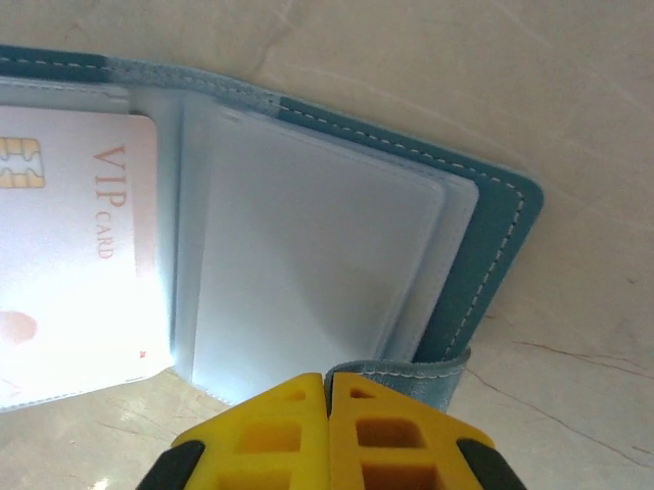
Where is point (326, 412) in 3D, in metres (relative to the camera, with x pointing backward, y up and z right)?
(-0.073, -0.030, 0.001)

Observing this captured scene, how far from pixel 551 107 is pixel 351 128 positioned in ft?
0.126

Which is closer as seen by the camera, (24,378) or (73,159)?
(73,159)

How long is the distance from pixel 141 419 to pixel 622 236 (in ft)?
0.619

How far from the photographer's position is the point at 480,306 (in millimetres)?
91

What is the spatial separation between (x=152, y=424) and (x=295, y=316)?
112mm

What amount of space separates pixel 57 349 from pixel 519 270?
0.120 meters

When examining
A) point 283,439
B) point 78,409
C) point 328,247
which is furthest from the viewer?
point 78,409

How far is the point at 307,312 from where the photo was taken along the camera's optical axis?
0.354 feet

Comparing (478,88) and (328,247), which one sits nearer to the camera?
(478,88)

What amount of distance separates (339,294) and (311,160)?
0.034m

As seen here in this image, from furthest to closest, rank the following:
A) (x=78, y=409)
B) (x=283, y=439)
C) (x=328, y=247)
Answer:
1. (x=78, y=409)
2. (x=328, y=247)
3. (x=283, y=439)

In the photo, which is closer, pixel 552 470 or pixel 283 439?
pixel 283 439

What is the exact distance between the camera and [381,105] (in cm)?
8.5

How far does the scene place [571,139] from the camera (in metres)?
0.074

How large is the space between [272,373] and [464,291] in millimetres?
64

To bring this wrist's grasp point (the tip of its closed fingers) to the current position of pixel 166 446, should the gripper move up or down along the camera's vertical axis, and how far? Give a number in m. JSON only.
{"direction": "down", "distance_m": 0.055}

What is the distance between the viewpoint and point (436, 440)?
62 millimetres

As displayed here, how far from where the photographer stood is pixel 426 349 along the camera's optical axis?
0.322 ft

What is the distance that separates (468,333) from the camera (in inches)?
3.68

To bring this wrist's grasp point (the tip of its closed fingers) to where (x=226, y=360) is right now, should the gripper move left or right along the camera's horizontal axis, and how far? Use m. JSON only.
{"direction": "left", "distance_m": 0.032}

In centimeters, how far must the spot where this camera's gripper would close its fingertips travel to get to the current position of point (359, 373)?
1.1

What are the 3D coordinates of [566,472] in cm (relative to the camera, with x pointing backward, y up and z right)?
(-10.5, -6.0, 6.5)

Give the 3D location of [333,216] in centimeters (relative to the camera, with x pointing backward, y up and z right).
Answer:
(-9.4, 0.7, 0.3)

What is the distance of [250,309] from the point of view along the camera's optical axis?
115mm

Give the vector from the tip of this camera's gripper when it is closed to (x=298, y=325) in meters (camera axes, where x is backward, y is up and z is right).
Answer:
(-0.018, 0.013, -0.008)

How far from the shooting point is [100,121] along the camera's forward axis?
0.089 m
